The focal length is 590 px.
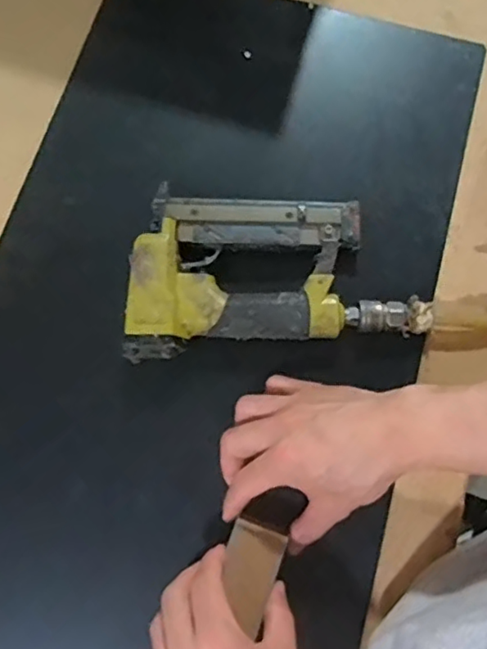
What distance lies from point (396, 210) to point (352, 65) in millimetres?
151

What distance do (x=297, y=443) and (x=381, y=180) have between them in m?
0.252

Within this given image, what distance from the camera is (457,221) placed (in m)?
0.510

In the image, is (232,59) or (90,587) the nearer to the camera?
(90,587)

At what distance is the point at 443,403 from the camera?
1.277 ft

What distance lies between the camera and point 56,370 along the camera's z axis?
49.7 centimetres

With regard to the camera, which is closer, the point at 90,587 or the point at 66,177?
the point at 90,587

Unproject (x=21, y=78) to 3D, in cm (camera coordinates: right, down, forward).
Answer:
(-21.0, -23.4, 55.5)

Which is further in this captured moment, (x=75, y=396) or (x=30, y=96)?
(x=30, y=96)

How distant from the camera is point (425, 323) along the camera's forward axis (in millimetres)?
472

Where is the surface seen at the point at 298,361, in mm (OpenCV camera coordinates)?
(46, 30, 494)

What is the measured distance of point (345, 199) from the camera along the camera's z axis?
516 mm

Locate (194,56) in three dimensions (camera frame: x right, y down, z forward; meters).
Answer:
(-0.047, -0.255, 0.548)

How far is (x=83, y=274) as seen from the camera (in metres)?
0.524

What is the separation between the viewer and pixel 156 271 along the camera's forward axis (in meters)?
0.471

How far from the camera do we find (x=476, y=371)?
19.10 inches

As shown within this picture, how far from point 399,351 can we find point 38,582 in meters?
0.335

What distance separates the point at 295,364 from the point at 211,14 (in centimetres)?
34.9

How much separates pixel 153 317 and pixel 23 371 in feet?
0.401

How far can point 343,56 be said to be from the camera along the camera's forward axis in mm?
541

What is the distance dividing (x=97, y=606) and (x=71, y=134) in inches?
15.65
